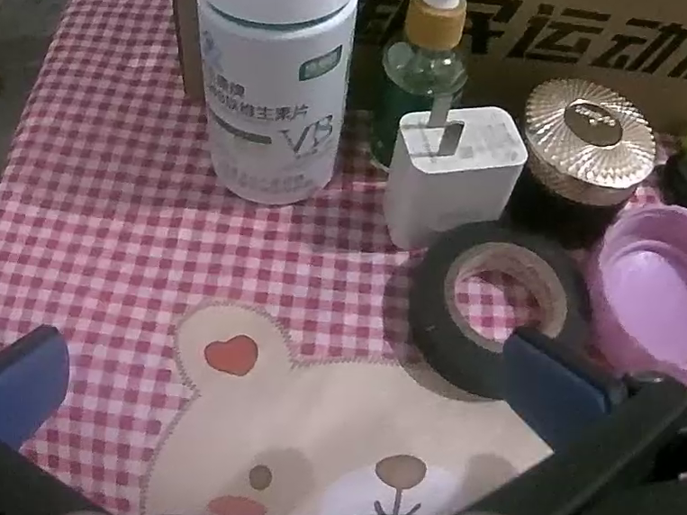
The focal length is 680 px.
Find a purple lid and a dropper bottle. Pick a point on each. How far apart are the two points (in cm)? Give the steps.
Purple lid: at (672, 292), depth ≈ 23.2 cm
Dropper bottle: at (426, 72), depth ≈ 23.2 cm
Gap in the image plane ≈ 13.1 cm
Depth gap = 23.2 - 23.2 = 0.0 cm
Straight-line distance = √(gap in the image plane² + depth gap²) = √(13.1² + 0.0²) = 13.1 cm
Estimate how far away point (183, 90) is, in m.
0.295
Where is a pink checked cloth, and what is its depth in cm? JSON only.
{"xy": [111, 227], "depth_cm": 25.1}
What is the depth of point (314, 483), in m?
0.190
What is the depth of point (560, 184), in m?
0.225
